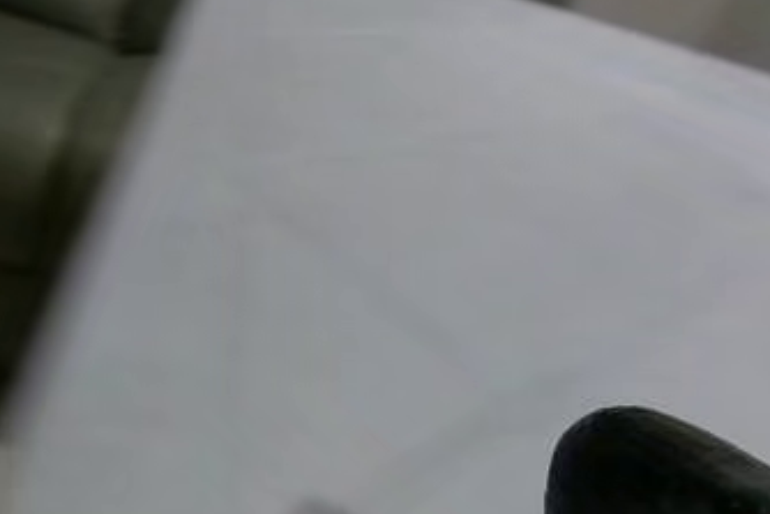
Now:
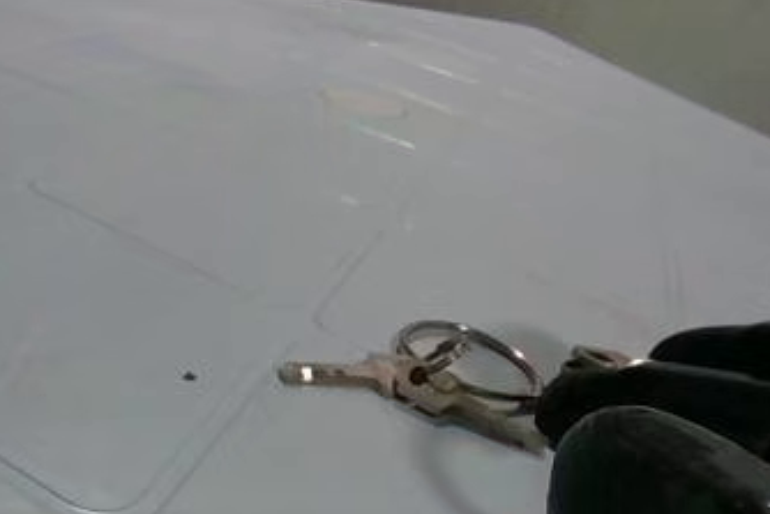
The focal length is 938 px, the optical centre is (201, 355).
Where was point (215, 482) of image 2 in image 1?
out of view
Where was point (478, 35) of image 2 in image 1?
out of view
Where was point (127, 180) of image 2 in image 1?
out of view
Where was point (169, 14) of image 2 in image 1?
[681, 98]
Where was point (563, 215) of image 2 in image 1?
out of view
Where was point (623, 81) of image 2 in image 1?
out of view
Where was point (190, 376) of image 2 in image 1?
out of view
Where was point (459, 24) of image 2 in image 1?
out of view
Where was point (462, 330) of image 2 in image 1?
out of view
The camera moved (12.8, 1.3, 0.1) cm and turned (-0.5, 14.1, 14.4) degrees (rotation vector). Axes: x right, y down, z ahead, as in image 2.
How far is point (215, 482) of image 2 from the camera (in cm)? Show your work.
Match in image 1: out of view, so can't triangulate
Depth by eye: about 19.2 cm
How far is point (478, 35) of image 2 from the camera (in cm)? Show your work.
Match in image 1: out of view, so can't triangulate
Depth by eye: about 82.6 cm
